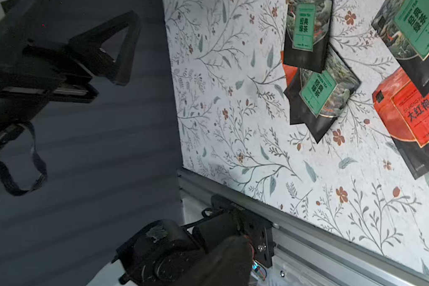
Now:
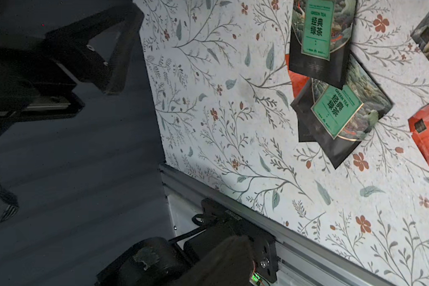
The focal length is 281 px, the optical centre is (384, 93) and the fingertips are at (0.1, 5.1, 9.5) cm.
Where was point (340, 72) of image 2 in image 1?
[321, 59]
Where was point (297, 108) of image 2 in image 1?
[288, 95]
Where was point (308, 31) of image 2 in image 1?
[297, 30]
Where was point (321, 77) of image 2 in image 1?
[306, 66]
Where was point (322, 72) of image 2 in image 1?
[307, 61]
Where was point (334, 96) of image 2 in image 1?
[316, 80]
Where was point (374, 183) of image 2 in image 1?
[349, 155]
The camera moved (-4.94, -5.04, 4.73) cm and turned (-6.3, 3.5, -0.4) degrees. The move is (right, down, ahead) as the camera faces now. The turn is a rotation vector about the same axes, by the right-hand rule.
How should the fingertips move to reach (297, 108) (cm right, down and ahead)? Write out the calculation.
In image 1: (288, 95)
Lens distortion: small
With the camera's turn undone = (288, 95) rotated by (6.3, -3.5, 0.4) degrees = (268, 63)
Parallax in y = 63 − 108 = -45 px
Pixels from centre = 63 − 93 = -30 px
Depth = (focal length × move down − pixels from centre × move ahead) / parallax = (281 × (-5.04) − (-30) × 4.73) / (-45) = (-1416.24 − (-141.9)) / (-45) = -1274.34 / (-45) = 28.3 cm
Right of the camera = (x − centre x) × depth / focal length = (297 − 384) × 28.3 / 281 = -8.8 cm
Down from the camera = (y − centre y) × depth / focal length = (108 − 93) × 28.3 / 281 = 1.5 cm
Offset = (right, down, depth) − fingertips = (-8.8, 1.5, 28.3) − (0.1, 5.1, 9.5) = (-8.9, -3.6, 18.8) cm
Is that point where the fingertips would close? no
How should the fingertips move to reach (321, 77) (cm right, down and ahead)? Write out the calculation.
In image 1: (306, 66)
Lens distortion: small
With the camera's turn undone = (306, 66) rotated by (6.3, -3.5, 0.4) degrees = (286, 33)
Parallax in y = 33 − 77 = -44 px
Pixels from centre = 33 − 93 = -60 px
Depth = (focal length × move down − pixels from centre × move ahead) / parallax = (281 × (-5.04) − (-60) × 4.73) / (-44) = (-1416.24 − (-283.8)) / (-44) = -1132.44 / (-44) = 25.7 cm
Right of the camera ≈ -5.8 cm
Down from the camera ≈ -1.3 cm
Offset = (right, down, depth) − fingertips = (-5.8, -1.3, 25.7) − (0.1, 5.1, 9.5) = (-5.9, -6.4, 16.2) cm
Is that point where the fingertips would close? no
